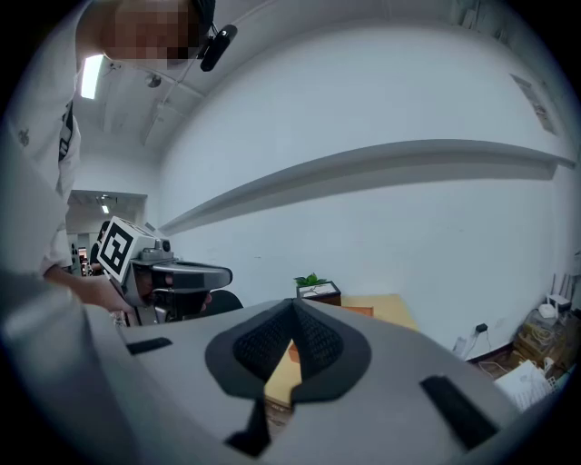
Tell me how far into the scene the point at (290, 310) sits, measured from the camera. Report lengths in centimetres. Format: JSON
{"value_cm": 9.9}

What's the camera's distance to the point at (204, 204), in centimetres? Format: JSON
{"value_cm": 113.3}

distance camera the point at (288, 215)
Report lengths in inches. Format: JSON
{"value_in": 35.4}

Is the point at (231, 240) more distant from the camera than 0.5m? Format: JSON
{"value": true}

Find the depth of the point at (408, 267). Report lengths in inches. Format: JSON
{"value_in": 23.6}

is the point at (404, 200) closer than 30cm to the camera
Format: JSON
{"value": false}

